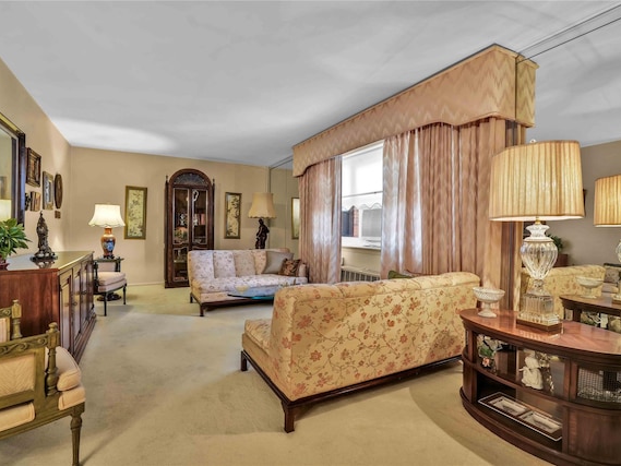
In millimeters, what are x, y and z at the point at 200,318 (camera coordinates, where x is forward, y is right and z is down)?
(3889, -1421, 1091)

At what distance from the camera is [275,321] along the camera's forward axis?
6.11 ft

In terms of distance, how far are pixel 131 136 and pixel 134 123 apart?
72 centimetres

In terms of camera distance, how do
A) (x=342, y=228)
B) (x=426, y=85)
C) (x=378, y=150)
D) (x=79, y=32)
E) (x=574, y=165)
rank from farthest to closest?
1. (x=342, y=228)
2. (x=378, y=150)
3. (x=426, y=85)
4. (x=79, y=32)
5. (x=574, y=165)

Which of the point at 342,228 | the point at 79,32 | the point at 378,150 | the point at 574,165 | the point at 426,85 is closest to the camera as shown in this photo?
the point at 574,165

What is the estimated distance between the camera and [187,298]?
193 inches

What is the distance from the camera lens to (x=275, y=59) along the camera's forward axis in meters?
2.58

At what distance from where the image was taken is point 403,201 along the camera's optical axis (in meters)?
3.35

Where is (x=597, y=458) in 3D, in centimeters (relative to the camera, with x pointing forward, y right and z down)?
(151, 134, 106)

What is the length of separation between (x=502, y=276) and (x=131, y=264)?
5.89 m

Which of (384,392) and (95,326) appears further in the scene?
(95,326)

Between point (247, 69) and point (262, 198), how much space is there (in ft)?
11.3

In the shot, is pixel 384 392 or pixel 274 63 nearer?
pixel 384 392

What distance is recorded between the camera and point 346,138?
13.4 feet

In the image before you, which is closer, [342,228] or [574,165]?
[574,165]

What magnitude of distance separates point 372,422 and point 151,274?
5.37 meters

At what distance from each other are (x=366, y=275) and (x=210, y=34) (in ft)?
11.2

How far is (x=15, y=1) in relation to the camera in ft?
6.07

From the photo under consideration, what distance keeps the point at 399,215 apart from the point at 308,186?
84.0 inches

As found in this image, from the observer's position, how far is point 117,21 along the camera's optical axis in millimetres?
2053

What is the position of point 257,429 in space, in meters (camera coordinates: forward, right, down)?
(1.78, -0.31, 1.14)

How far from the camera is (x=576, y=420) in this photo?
1.56m

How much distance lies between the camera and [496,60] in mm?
2445
